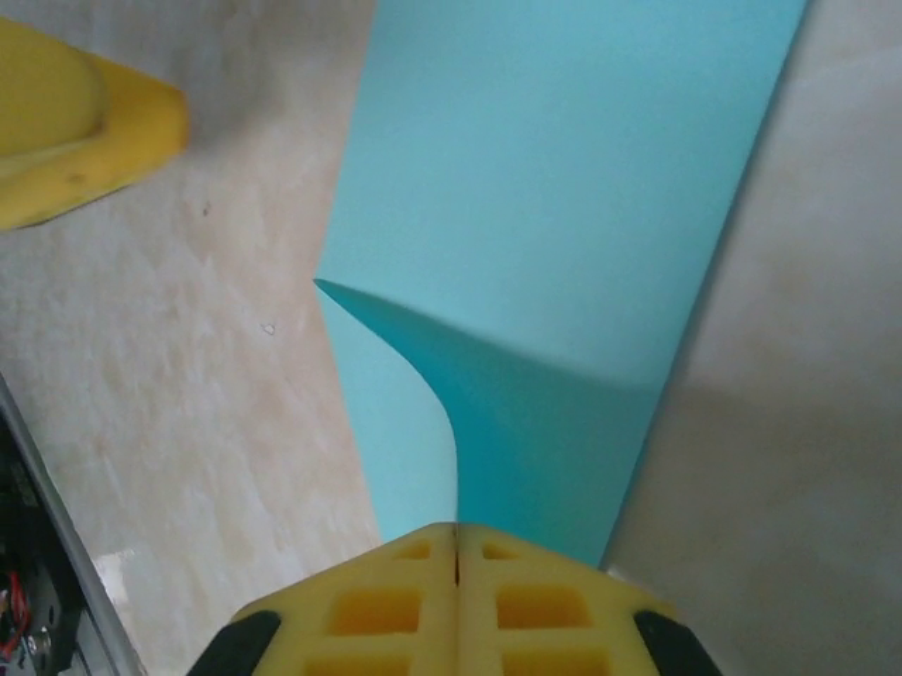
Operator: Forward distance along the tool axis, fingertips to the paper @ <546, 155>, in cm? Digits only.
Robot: 4.5
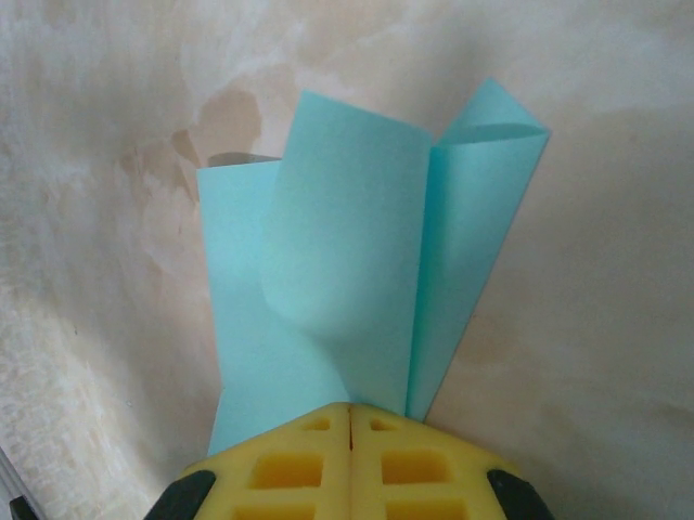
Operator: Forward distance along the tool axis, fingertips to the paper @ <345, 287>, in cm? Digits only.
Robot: 0.6
